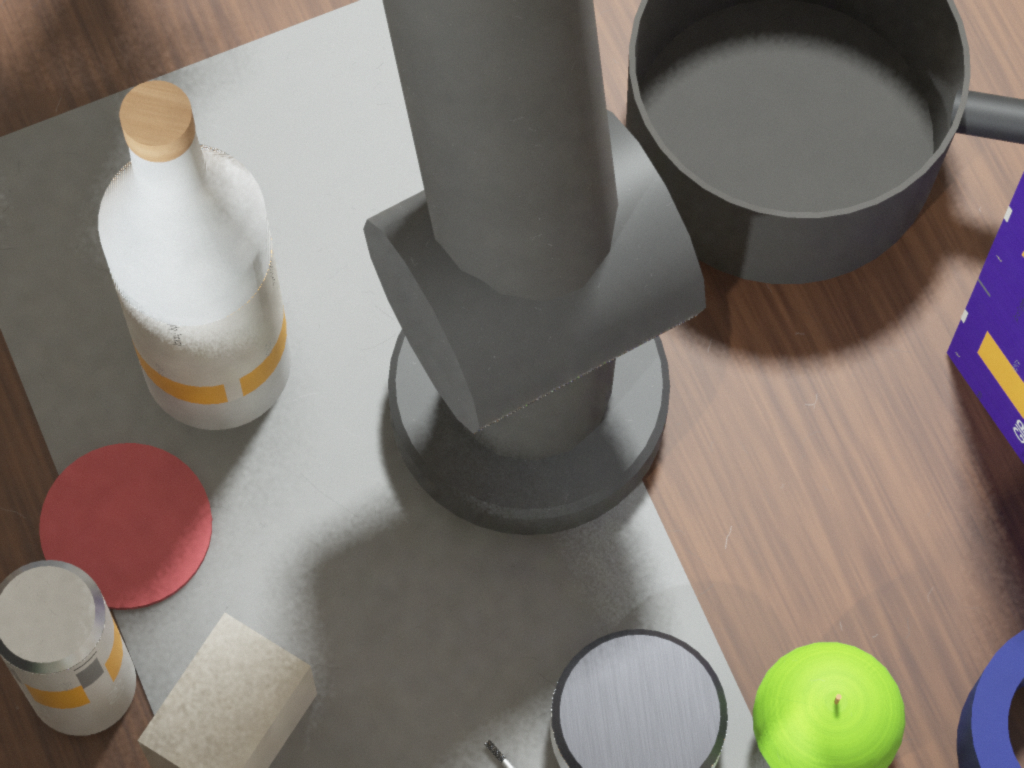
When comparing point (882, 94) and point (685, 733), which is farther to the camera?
point (882, 94)

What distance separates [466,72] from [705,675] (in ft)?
1.326

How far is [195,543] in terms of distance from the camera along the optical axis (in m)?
1.486

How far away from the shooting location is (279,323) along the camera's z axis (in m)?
1.448

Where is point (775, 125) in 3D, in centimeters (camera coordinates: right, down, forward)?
(13.9, -13.6, 156.7)

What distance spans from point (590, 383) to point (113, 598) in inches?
10.60

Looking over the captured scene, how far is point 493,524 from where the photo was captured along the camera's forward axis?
148.0 centimetres

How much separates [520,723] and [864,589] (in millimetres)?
185

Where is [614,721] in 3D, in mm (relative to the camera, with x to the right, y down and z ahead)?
(49, 162, 1426)

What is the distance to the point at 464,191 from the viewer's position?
1.221 meters

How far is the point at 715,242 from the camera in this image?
1511mm

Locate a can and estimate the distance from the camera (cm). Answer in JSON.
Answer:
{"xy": [65, 648], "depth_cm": 133.6}

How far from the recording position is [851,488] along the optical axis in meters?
1.504

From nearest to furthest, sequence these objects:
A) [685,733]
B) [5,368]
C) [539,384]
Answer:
[539,384], [685,733], [5,368]

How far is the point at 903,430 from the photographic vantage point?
59.64 inches

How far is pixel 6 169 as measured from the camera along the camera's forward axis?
1.557 metres

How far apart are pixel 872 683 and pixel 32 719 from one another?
0.410 m

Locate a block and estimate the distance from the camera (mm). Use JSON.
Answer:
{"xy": [230, 704], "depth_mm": 1404}
